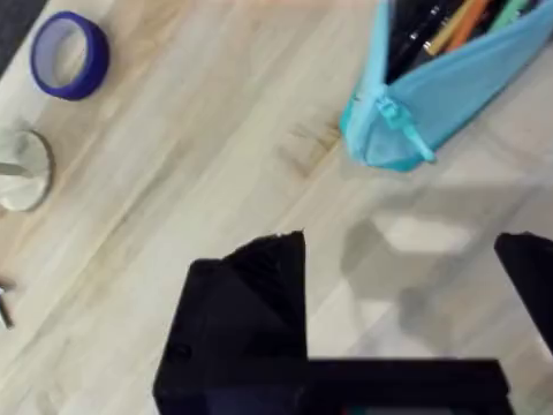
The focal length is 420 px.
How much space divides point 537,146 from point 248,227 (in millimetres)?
269

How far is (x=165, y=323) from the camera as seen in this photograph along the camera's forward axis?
0.462 metres

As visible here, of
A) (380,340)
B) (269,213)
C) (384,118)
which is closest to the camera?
(384,118)

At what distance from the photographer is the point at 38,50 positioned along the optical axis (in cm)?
52.1

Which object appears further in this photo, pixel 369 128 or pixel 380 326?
pixel 380 326

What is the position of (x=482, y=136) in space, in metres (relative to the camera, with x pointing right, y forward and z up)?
(0.174, 0.343, 0.060)

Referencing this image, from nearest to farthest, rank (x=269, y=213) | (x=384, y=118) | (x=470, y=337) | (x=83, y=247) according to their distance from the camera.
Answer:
(x=384, y=118)
(x=470, y=337)
(x=269, y=213)
(x=83, y=247)

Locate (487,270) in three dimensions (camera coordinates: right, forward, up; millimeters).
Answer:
(176, 338, -52)

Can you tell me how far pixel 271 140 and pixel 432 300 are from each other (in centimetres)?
21.4

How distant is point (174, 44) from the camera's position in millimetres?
470

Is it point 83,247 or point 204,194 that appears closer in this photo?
point 204,194

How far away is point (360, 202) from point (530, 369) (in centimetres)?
19.5

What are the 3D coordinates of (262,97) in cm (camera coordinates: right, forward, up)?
(-1.4, 42.6, 11.1)

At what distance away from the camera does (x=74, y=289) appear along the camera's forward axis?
51.5cm

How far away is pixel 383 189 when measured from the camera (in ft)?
1.230

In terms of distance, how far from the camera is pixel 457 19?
32.0cm

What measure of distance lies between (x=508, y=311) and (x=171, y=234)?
0.336m

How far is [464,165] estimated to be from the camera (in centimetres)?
34.8

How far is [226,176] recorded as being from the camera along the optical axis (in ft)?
1.440

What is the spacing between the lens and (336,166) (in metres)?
0.393

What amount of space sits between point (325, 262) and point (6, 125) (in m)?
0.460

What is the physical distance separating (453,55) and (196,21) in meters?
0.295

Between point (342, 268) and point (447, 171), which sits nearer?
point (447, 171)
